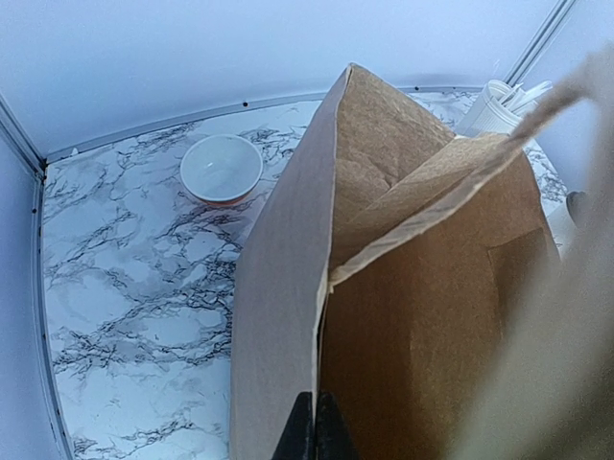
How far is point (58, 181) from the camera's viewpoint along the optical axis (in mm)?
438

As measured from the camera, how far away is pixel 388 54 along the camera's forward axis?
585mm

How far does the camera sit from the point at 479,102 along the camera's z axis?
51.3cm

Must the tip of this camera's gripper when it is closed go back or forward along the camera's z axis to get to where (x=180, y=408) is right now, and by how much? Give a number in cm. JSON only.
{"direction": "forward", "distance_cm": 25.0}

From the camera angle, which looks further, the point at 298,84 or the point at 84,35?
the point at 298,84

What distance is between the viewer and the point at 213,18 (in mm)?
397

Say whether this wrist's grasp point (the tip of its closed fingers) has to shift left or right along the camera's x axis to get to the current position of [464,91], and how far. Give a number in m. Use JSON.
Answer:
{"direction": "right", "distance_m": 0.396}

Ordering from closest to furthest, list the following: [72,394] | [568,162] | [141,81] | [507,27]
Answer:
[72,394] < [141,81] < [507,27] < [568,162]

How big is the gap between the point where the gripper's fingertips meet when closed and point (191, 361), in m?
0.34

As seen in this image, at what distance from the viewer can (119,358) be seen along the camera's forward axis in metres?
0.35

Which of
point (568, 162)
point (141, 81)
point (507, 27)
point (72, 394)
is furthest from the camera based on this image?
point (568, 162)

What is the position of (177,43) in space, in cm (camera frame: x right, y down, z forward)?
(-21.0, -29.8, 41.0)

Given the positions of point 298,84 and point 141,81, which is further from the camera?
point 298,84

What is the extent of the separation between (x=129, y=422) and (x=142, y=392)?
0.05m

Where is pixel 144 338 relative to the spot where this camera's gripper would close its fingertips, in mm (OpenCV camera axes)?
(-222, 81, 278)

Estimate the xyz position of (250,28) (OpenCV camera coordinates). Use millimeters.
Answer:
(-99, -330, 436)

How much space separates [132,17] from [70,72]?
13.4 cm

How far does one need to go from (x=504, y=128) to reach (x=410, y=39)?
0.861ft

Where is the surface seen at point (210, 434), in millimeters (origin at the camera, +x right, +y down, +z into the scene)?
(-127, 245, 336)

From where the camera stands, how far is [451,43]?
23.32 inches

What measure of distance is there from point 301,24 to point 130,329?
1.752 feet

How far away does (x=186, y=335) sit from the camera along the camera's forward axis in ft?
1.26

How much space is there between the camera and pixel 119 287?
15.42 inches

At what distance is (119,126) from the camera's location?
1.656 feet

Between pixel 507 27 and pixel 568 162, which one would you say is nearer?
pixel 507 27

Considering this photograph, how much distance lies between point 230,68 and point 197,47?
77mm

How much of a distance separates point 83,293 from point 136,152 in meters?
0.25
